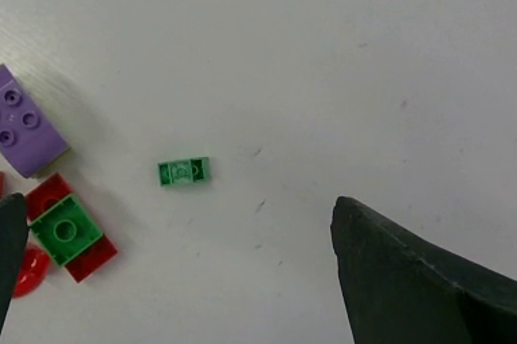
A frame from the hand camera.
The physical width of the small green brick seen at (66,232) comes out to 32 mm.
The straight-line distance between the small green brick seen at (66,232) and the purple brick seen at (3,110) is 81 mm.
In this image, the depth of the small green brick seen at (66,232) is roughly 320 mm.
In camera coordinates, the purple brick seen at (3,110) has a depth of 296 mm.
